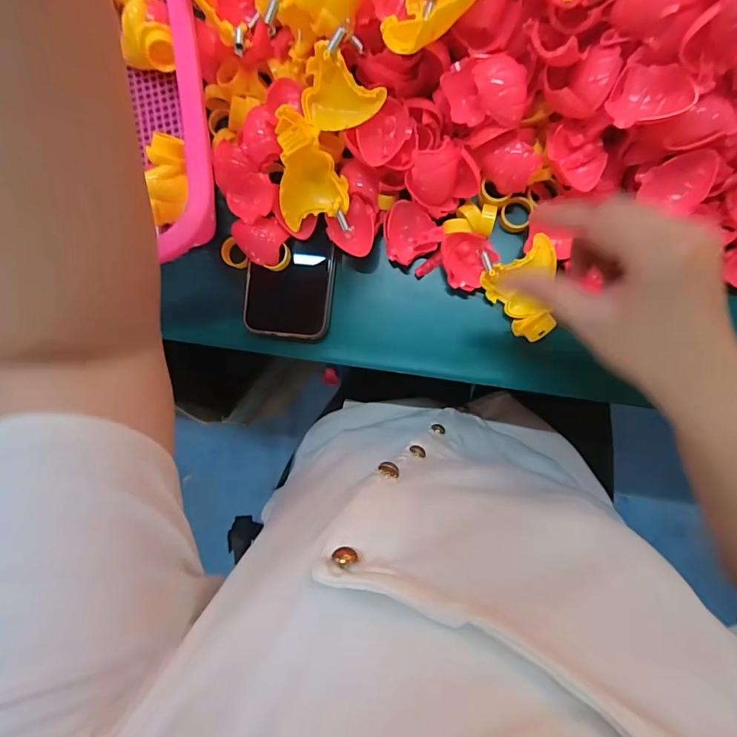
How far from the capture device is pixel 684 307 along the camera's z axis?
0.683ft

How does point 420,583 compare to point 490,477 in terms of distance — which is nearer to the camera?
point 420,583

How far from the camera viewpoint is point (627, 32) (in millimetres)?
260

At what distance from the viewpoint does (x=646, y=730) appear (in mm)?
148

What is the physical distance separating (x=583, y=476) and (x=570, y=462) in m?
0.019

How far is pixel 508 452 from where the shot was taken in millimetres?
429

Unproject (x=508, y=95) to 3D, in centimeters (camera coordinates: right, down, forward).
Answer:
(9.1, -17.9, 27.9)

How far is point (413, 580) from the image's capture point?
0.195 meters

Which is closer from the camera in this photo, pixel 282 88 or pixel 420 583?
pixel 420 583

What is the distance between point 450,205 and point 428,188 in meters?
0.023

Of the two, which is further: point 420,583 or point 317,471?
point 317,471

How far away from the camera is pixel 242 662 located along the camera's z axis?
16.5cm

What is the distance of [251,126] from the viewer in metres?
0.339

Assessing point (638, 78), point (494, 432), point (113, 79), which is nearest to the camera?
point (113, 79)

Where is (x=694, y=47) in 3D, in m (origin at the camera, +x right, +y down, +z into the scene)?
(0.183, -0.181, 0.240)

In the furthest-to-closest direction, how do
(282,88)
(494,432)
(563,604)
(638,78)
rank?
(494,432), (282,88), (638,78), (563,604)

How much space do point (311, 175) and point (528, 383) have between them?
0.242 m

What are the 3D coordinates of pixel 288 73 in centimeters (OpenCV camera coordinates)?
(-6.3, -22.9, 33.2)

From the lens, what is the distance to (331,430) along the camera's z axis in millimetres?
449

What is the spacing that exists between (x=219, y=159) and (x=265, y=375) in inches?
18.49

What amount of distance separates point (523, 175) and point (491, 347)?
0.445 ft

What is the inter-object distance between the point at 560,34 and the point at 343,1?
142 mm

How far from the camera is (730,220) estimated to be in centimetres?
31.1
